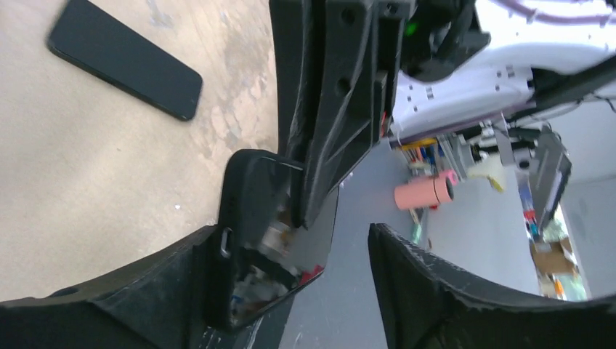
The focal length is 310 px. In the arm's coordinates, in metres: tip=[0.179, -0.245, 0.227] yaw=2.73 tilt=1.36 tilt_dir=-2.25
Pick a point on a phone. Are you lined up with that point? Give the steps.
Phone: at (93, 41)
Where the gripper would land if lowered straight down: (280, 233)
Offset right in the picture: about -0.067 m
Offset up in the picture: about 0.201 m
Picture right, in the arm's axes = (cos(yaw), sin(yaw)) = (cos(2.73), sin(2.73)) = (-0.916, 0.400)
Picture up, in the arm's axes = (-sin(yaw), cos(yaw)) = (-0.400, -0.916)
Move = offset right * picture right + offset up * picture up = -0.067 * (-0.916, 0.400) + 0.201 * (-0.400, -0.916) = (-0.019, -0.211) m
New position = tip + move = (0.179, -0.245) + (-0.019, -0.211) = (0.160, -0.456) m
Length of the move = sqrt((-0.019)^2 + (-0.211)^2) = 0.212 m
Lined up (within 0.02 m)? 0.212 >= 0.02, so no
